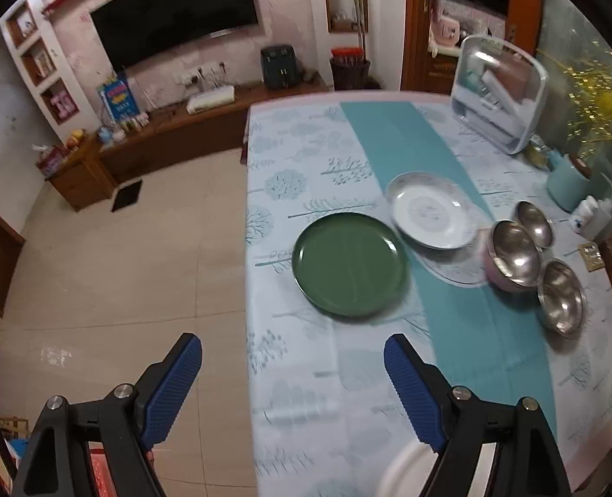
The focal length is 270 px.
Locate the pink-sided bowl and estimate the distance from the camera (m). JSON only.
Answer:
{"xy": [514, 255], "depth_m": 0.354}

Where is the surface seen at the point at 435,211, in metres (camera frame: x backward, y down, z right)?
(-0.467, -0.074, 0.248)

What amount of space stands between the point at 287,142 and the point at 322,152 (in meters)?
0.091

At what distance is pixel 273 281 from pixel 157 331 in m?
1.029

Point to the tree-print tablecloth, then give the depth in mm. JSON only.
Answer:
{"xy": [292, 407], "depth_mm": 318}

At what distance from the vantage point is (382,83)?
5.223 feet

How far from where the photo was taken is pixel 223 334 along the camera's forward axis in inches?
43.42

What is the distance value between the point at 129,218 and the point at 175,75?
42.87 inches

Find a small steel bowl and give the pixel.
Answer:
(534,224)

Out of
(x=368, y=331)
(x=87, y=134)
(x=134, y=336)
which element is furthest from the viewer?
(x=87, y=134)

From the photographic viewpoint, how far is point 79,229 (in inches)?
62.11

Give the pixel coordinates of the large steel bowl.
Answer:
(562, 298)

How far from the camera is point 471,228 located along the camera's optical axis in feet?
1.422

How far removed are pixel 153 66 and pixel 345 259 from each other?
6.504ft

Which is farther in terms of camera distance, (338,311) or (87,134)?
(87,134)

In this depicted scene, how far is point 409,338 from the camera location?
0.354 metres

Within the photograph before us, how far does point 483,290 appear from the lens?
37.9cm

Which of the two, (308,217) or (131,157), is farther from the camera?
(131,157)

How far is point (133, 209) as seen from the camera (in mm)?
1584

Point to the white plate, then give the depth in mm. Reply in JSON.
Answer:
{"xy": [401, 485], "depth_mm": 233}

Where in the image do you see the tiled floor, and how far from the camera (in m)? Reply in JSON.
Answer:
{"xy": [118, 276], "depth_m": 1.309}

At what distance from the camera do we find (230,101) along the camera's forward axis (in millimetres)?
1483

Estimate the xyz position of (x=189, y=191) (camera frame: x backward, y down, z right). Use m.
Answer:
(-1.599, -0.382, -0.747)
